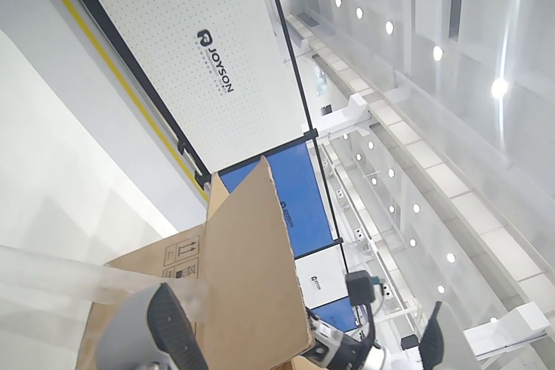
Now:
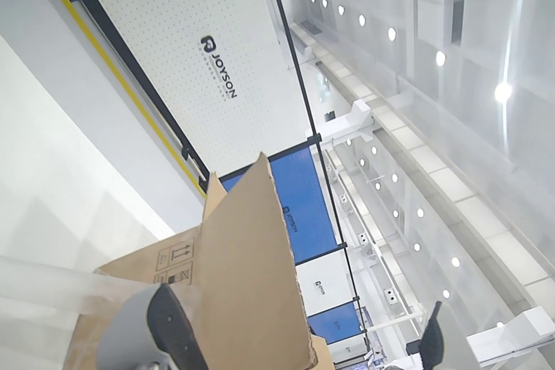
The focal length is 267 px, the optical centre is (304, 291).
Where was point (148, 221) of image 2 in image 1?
[151, 219]
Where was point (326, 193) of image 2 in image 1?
[322, 188]
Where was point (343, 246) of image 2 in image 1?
[339, 241]
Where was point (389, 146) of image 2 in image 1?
[386, 141]
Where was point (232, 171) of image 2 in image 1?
[228, 165]
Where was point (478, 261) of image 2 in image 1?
[473, 256]
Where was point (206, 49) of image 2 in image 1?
[202, 43]
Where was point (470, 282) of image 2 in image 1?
[464, 278]
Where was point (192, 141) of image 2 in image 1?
[188, 136]
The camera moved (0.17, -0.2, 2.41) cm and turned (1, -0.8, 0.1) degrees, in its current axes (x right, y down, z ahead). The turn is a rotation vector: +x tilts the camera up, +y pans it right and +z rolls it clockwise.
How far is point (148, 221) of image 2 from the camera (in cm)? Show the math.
In image 1: (151, 219)
Lens distortion: small
Corrected for the turn = (151, 219) rotated by (-1, 0.8, -0.1) degrees = (156, 225)
Disparity in x = 156 - 148 = 8 px, too small to triangulate
Estimated depth ≈ 47.7 cm
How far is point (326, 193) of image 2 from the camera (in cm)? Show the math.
In image 1: (322, 188)
Lens distortion: small
Corrected for the turn = (322, 188) rotated by (-1, 0.8, -0.1) degrees = (325, 193)
Disparity in x = 325 - 326 = -1 px, too small to triangulate
Estimated depth ≈ 289.0 cm
